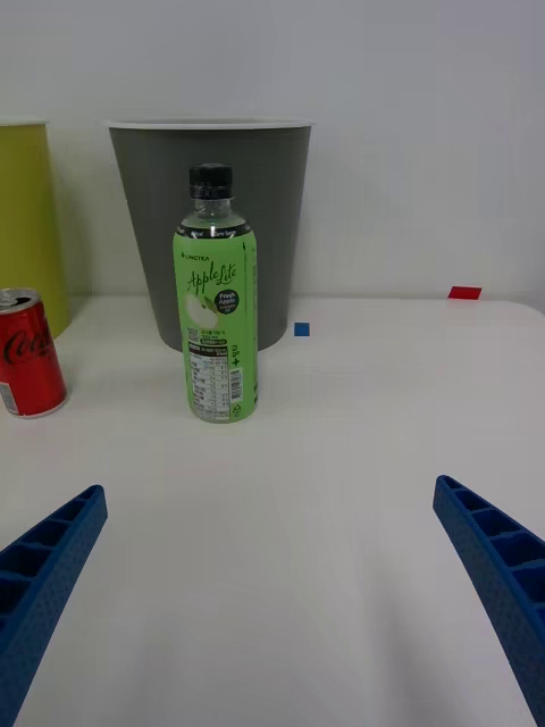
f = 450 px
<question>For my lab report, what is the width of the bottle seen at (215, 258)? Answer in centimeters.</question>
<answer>Approximately 6.0 cm.</answer>
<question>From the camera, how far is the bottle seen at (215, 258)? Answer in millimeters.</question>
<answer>Approximately 311 mm.</answer>
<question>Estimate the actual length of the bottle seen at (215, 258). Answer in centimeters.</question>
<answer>Estimated 20.6 cm.</answer>
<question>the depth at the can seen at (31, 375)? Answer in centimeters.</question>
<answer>37.5 cm, roughly.</answer>
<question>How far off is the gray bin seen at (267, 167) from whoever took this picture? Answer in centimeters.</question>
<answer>It's roughly 39.0 cm from the lens.</answer>
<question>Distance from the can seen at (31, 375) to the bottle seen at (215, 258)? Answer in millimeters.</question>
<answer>About 195 mm, straight-line.</answer>
